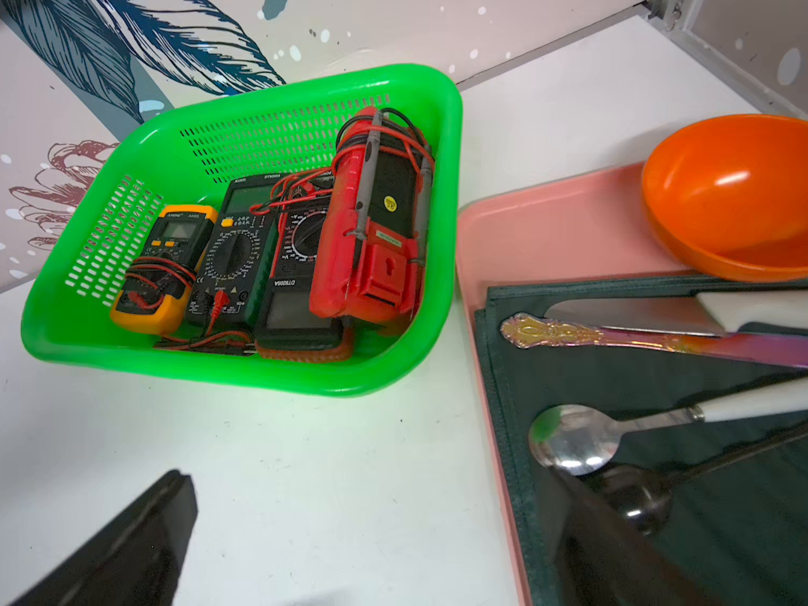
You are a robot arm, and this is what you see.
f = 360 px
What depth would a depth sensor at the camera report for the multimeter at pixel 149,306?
34.3 cm
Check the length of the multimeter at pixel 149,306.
13.9 cm
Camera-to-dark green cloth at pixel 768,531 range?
18.5 cm
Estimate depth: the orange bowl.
23.8 cm
